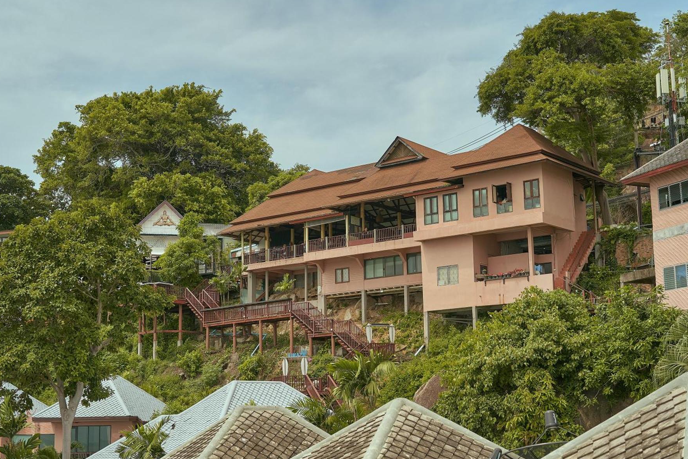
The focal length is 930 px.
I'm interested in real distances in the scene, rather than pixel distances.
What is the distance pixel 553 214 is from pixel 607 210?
19.4ft

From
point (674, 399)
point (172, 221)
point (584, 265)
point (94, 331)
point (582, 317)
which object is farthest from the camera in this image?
point (172, 221)

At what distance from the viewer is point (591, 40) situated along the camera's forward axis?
47079 mm

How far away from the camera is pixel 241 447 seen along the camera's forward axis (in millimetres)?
14526

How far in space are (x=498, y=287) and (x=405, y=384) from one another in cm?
792

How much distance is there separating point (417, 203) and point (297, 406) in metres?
16.0

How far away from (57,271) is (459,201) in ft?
55.5

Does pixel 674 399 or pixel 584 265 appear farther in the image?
pixel 584 265

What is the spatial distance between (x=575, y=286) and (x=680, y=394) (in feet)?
89.8

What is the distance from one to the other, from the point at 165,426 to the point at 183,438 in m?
1.97

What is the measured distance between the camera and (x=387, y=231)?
4268 centimetres

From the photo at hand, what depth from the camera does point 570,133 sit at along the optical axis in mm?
42830

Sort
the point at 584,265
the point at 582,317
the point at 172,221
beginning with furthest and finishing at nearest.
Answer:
the point at 172,221
the point at 584,265
the point at 582,317

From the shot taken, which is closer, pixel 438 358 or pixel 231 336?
pixel 438 358

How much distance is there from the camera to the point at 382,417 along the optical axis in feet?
40.6

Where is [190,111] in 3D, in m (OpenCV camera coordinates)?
(-10.83, -8.33, 65.41)

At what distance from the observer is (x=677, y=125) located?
1612 inches

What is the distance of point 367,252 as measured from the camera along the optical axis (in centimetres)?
4260

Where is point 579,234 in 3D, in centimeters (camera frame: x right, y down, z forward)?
(1005, 23, 3975)

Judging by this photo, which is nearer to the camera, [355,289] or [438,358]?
[438,358]

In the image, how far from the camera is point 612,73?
41412 mm

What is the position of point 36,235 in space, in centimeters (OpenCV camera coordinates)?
(-1017, 19, 3067)

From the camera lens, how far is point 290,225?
47851mm
